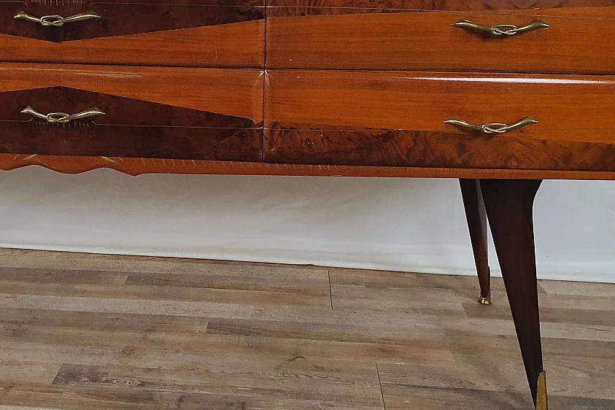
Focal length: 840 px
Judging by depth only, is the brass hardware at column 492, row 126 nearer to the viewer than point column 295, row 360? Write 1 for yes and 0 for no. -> 1
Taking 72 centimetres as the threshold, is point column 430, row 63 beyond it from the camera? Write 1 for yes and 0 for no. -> 1
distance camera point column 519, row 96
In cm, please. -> 117.4 centimetres.
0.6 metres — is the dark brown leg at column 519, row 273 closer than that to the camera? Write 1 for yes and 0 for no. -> 0
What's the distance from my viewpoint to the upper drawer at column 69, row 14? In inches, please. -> 48.1 inches.
